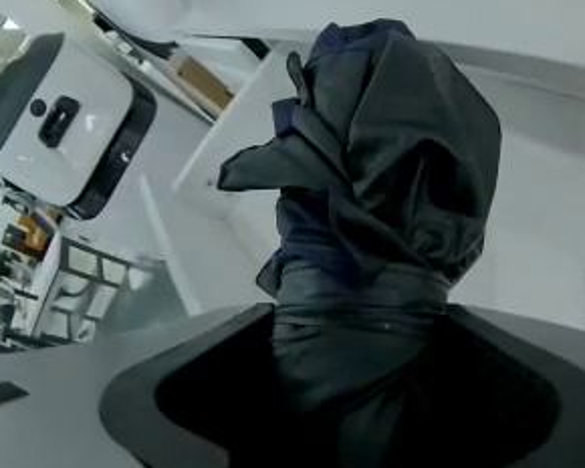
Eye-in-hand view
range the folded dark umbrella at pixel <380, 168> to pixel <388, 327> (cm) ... 4.9
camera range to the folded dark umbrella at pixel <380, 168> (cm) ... 8.6
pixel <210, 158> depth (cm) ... 36.1
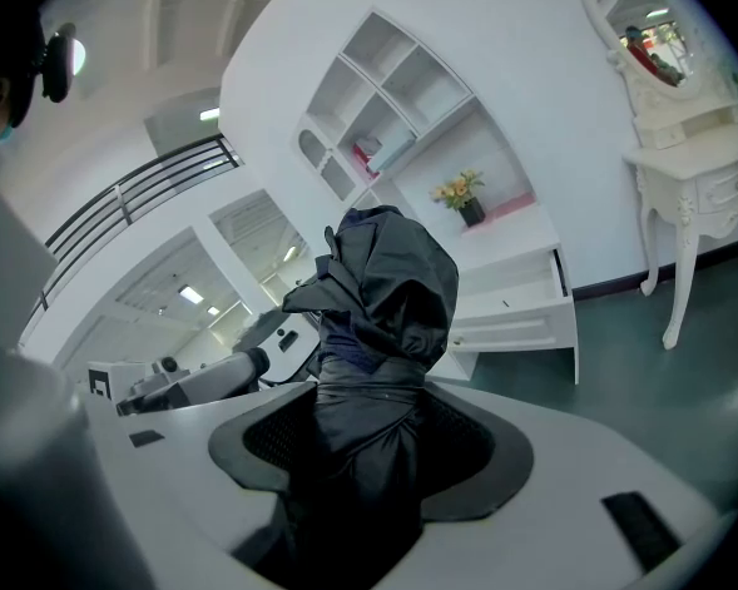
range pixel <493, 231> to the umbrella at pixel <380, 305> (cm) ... 85.5
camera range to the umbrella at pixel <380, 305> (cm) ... 9.2
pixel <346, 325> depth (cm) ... 9.7
